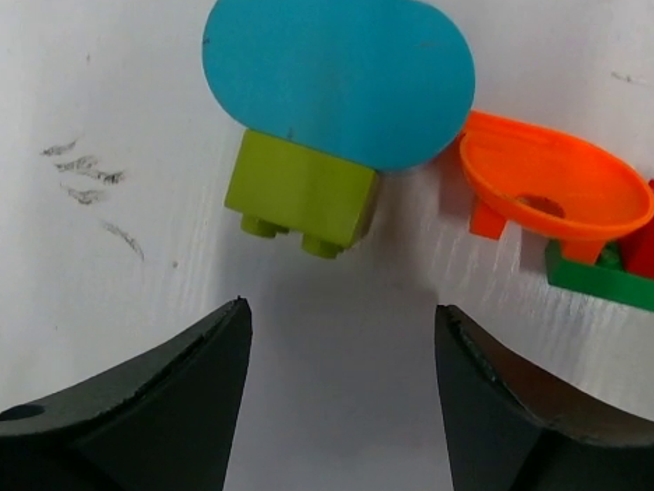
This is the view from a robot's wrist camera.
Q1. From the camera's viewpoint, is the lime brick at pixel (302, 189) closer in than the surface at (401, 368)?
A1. yes

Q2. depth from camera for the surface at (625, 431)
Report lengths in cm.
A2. about 6.6 centimeters

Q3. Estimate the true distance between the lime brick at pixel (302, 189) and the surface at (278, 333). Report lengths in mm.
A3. about 54 millimeters

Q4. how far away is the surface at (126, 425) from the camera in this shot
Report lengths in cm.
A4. about 7.4 centimeters

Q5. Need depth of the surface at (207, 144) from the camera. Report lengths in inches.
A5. about 6.3 inches

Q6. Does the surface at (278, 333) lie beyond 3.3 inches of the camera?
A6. yes

